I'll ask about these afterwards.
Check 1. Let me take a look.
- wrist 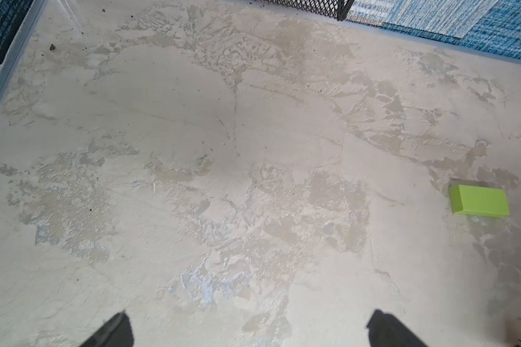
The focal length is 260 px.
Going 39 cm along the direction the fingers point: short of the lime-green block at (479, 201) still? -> No
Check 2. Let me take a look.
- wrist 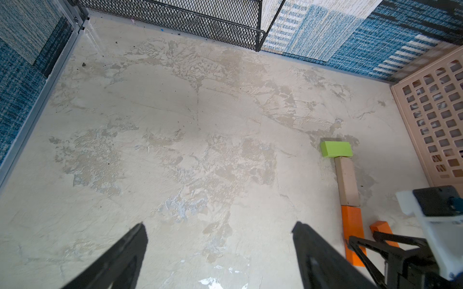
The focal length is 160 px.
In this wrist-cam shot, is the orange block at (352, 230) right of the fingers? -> Yes
